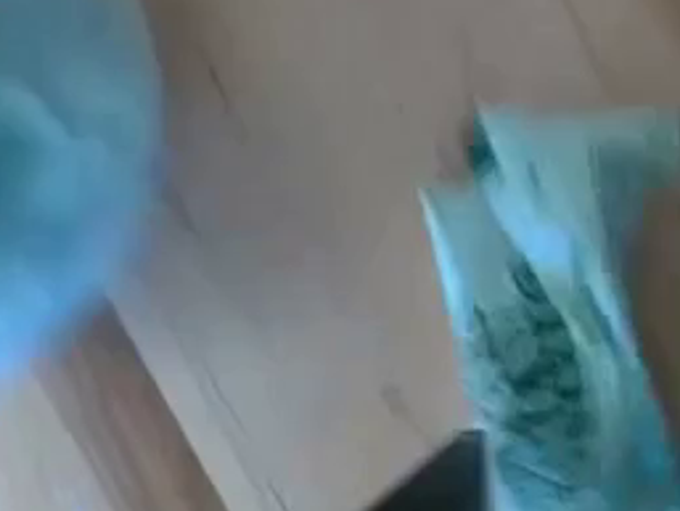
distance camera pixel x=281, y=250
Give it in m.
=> 0.130 metres
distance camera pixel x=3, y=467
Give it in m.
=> 0.146 metres
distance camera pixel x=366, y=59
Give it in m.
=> 0.127 metres
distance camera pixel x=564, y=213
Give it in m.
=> 0.099 metres
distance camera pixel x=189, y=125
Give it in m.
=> 0.136 metres
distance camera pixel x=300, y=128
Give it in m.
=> 0.130 metres
